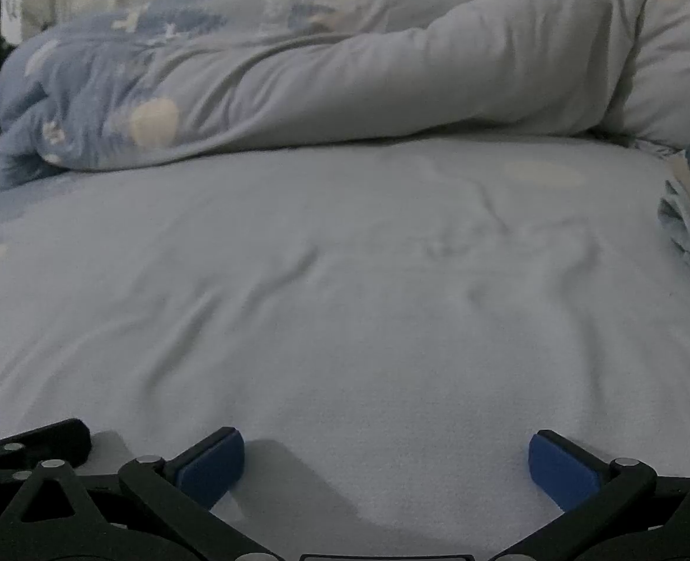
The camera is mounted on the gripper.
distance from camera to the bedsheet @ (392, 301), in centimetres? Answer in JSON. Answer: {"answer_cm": 22.1}
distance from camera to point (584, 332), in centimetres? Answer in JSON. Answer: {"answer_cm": 18.8}
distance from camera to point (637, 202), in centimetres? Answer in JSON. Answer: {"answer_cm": 35.5}
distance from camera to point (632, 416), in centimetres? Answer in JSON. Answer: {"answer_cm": 14.0}
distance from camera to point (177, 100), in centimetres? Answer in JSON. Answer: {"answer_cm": 51.5}
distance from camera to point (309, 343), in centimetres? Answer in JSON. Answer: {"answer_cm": 19.4}
